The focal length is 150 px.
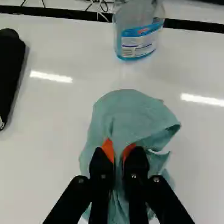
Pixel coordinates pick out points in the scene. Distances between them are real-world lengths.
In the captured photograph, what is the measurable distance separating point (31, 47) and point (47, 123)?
0.744ft

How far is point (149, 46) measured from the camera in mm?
359

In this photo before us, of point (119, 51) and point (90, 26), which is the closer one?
point (119, 51)

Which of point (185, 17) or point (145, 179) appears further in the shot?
point (185, 17)

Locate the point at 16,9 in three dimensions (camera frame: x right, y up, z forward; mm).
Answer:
(-287, 309, 455)

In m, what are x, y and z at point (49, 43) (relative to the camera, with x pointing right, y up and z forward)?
(-0.175, 0.190, 0.419)

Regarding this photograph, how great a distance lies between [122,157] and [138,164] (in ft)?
0.053

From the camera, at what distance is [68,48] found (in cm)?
41.3

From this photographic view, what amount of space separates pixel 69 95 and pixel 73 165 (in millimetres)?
175

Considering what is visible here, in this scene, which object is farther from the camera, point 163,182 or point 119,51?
point 119,51

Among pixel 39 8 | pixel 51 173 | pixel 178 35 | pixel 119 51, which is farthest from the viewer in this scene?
pixel 39 8

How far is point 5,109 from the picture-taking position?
36.3 cm

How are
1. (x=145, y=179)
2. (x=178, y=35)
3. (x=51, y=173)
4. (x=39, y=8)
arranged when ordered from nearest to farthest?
(x=145, y=179) < (x=51, y=173) < (x=178, y=35) < (x=39, y=8)

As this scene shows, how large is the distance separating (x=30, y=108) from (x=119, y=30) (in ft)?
0.928

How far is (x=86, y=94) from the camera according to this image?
15.04 inches

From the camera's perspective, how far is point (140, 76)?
39.0 cm

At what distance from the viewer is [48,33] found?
427 mm

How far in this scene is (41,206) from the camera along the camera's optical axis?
12.96 inches

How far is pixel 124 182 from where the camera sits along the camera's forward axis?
11.8 centimetres

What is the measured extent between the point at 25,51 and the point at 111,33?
0.241 meters

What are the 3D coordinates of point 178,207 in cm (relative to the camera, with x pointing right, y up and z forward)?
(4.6, -6.6, 9.7)

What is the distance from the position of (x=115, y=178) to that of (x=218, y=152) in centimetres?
34.2

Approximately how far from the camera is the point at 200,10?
41.7 cm
